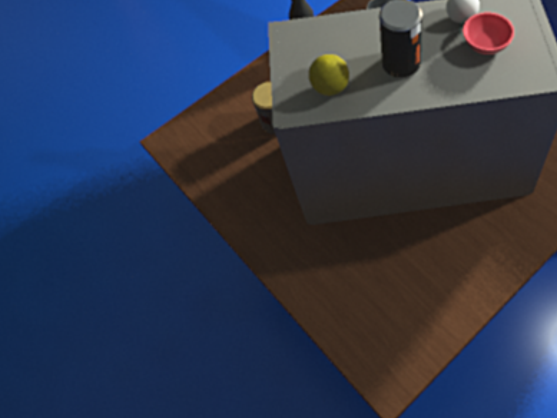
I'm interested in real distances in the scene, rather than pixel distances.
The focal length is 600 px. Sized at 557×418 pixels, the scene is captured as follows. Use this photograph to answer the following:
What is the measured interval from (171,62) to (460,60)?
1.687 meters

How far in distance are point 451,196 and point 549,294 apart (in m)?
0.767

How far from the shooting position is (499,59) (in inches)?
37.43

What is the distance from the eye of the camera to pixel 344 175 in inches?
43.93

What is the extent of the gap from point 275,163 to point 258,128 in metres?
0.111

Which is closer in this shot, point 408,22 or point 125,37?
point 408,22

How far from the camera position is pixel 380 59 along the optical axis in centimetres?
99.5

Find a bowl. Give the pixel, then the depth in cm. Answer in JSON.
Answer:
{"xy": [488, 33], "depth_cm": 97.3}

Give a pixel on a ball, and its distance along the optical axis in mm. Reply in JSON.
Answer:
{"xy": [328, 75], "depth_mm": 926}

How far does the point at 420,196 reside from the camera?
3.974 ft

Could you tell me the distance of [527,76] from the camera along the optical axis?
92.6 centimetres

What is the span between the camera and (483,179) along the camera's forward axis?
1159mm

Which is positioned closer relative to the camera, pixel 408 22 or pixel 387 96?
pixel 408 22

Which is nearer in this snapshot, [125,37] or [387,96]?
[387,96]

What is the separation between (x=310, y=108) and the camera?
977 mm

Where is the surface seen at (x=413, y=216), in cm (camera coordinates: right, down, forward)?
(28.6, 1.7, 126.3)

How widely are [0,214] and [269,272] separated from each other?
1.372 metres

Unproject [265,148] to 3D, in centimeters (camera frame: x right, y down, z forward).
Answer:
(-2.8, -14.3, 140.8)

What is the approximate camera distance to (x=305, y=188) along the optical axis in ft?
3.781

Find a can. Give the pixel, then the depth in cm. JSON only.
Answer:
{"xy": [401, 37], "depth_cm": 87.8}
